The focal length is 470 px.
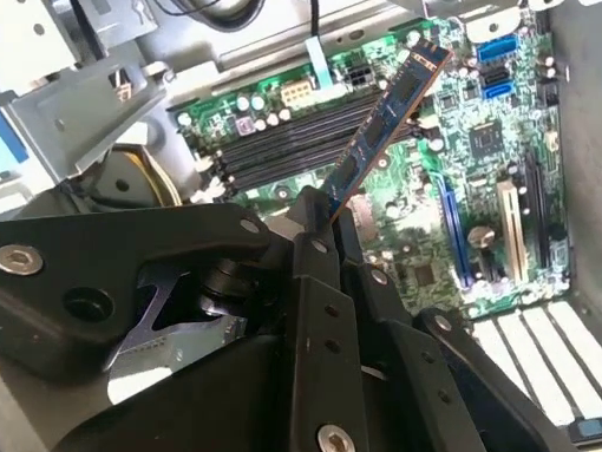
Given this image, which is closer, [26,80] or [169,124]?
[26,80]

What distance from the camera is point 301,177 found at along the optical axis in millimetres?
336

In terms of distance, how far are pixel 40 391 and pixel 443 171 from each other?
0.306 meters

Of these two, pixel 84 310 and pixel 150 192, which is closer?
pixel 84 310

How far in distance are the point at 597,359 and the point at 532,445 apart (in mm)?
299

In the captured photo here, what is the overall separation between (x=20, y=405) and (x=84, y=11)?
0.794 ft

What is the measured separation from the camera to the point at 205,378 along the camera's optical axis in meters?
0.072

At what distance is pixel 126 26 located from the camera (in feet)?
0.814

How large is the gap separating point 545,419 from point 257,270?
6.8 cm

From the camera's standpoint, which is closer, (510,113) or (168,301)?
(168,301)

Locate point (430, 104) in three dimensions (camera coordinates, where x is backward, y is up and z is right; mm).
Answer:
(-289, 75, 80)

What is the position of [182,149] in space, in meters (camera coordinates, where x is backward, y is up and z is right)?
(-0.337, 0.055, -0.085)

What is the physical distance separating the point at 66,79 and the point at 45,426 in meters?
0.192

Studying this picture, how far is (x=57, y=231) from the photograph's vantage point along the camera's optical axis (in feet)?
0.256

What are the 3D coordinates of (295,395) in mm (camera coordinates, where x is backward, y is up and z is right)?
(-67, -25, -1)

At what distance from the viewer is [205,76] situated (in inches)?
12.08

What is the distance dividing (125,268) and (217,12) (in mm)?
261

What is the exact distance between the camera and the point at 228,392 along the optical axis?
2.81 inches

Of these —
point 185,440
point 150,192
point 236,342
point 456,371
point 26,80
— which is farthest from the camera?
point 150,192

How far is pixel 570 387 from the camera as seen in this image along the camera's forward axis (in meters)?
0.315

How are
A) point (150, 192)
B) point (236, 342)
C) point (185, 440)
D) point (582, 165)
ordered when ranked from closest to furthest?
point (185, 440) < point (236, 342) < point (582, 165) < point (150, 192)

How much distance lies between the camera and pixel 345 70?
11.71 inches

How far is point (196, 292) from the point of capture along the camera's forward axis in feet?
0.345
